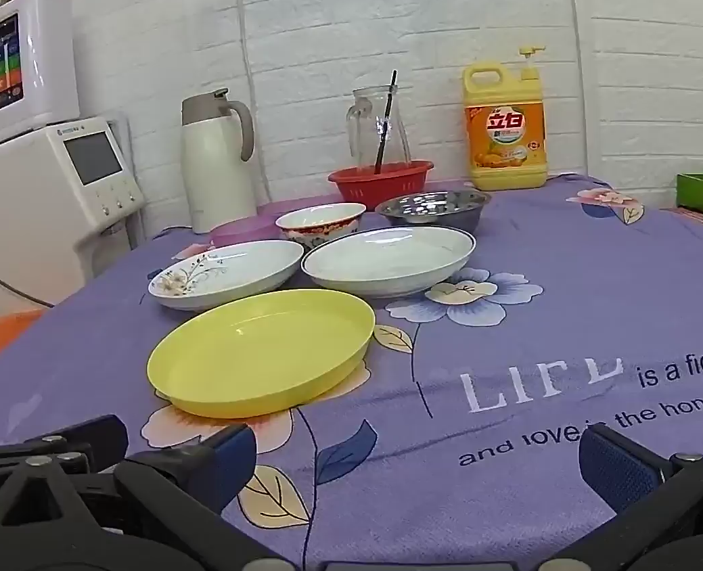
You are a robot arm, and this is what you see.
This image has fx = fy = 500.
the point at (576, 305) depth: 15.0 in
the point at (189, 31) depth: 35.9 in
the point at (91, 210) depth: 32.2 in
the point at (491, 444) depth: 9.7 in
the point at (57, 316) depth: 22.8 in
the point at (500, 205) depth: 29.5 in
